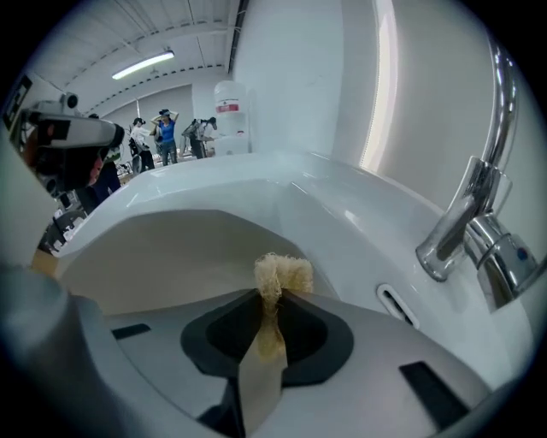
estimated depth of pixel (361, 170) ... 0.177m
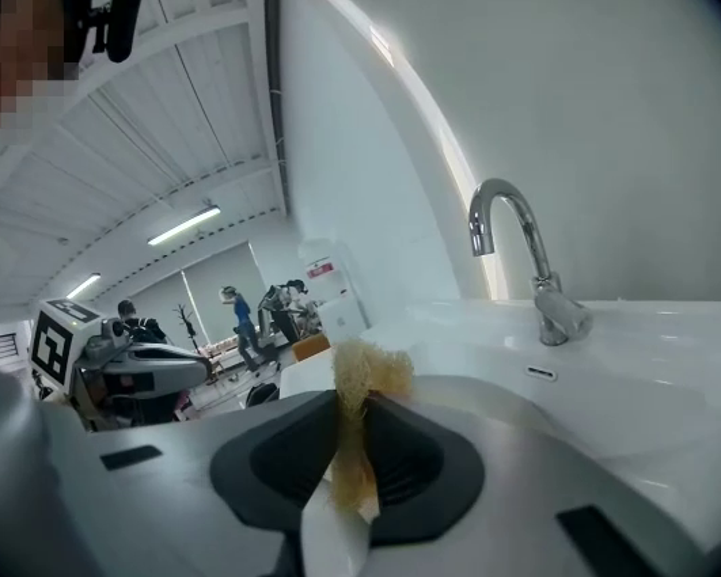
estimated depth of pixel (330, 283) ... 1.403m
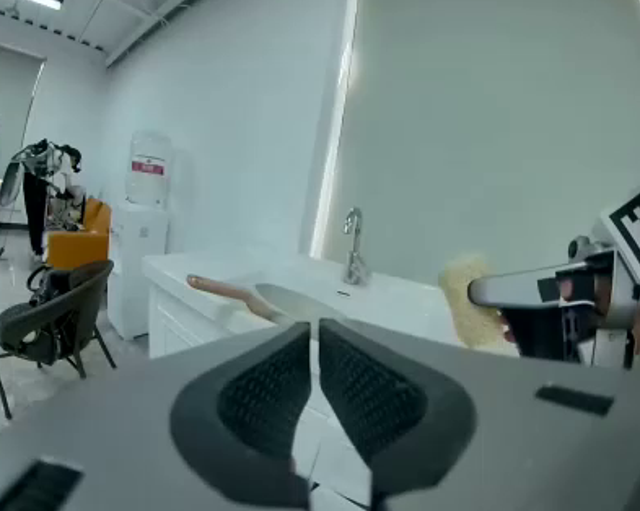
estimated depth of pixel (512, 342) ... 0.204m
